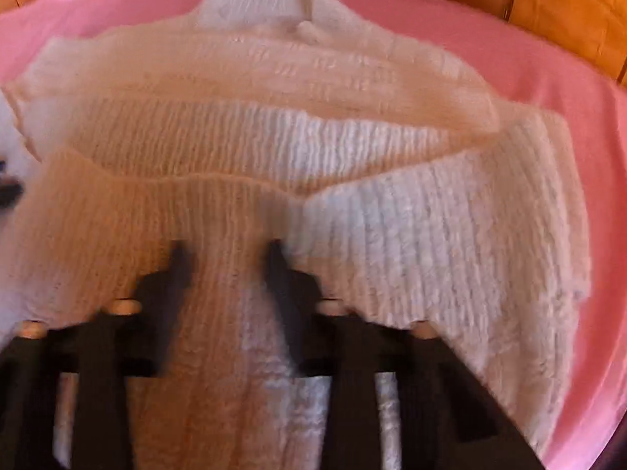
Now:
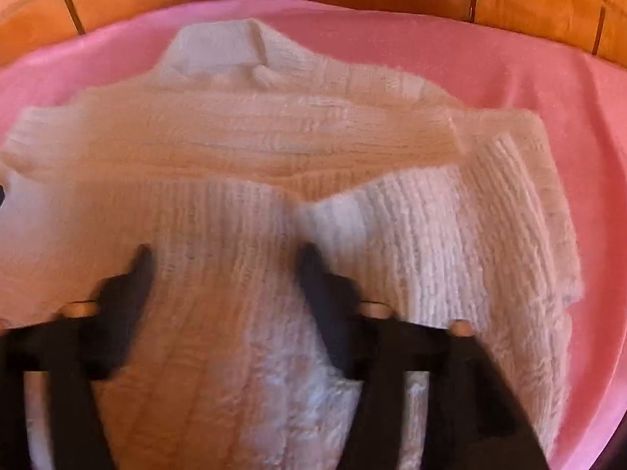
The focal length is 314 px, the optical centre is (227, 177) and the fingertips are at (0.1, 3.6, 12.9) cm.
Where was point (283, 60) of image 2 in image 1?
[329, 19]
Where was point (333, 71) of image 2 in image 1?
[379, 38]
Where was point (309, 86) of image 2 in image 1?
[355, 48]
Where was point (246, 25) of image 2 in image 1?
out of view
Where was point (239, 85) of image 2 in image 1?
[283, 37]
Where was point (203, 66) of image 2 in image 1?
[246, 15]
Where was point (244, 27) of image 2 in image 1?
out of view
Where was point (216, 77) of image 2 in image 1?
[259, 27]
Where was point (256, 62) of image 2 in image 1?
[301, 17]
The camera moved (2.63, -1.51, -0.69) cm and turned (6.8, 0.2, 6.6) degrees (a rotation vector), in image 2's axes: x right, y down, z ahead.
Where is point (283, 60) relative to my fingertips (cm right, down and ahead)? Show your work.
Match in image 1: (329, 19)
Lens distortion: too large to triangulate
Depth by eye ≈ 23.5 cm
Right of the camera ≈ 4.5 cm
Down from the camera ≈ -9.3 cm
From the fingertips = (right, down, depth) − fingertips = (4.5, -9.3, 23.5) − (0.1, 3.6, 12.9) = (4.4, -12.9, 10.6) cm
Would the fingertips close on that exact spot? no
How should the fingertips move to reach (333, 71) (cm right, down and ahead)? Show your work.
Match in image 1: (379, 38)
Lens distortion: too large to triangulate
Depth by eye ≈ 21.9 cm
Right of the camera ≈ 8.1 cm
Down from the camera ≈ -8.0 cm
From the fingertips = (right, down, depth) − fingertips = (8.1, -8.0, 21.9) − (0.1, 3.6, 12.9) = (8.0, -11.6, 9.0) cm
Would the fingertips close on that exact spot? no
